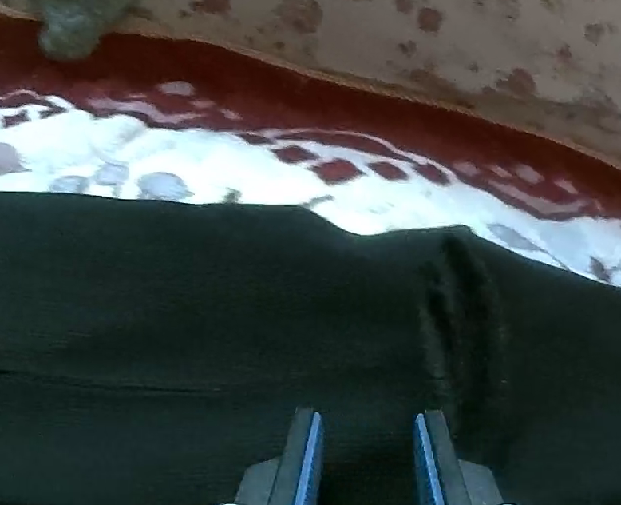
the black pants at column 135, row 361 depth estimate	5.6 inches.
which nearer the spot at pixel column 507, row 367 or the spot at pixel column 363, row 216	The spot at pixel column 507, row 367.
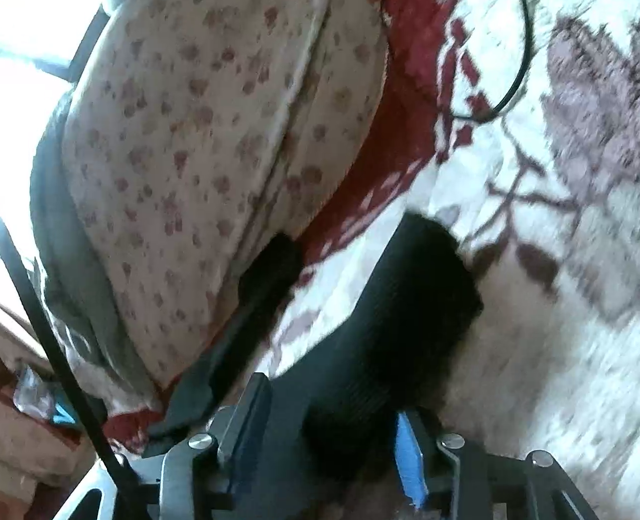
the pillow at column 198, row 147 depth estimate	16.2 inches.
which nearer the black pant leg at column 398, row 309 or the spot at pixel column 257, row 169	The black pant leg at column 398, row 309.
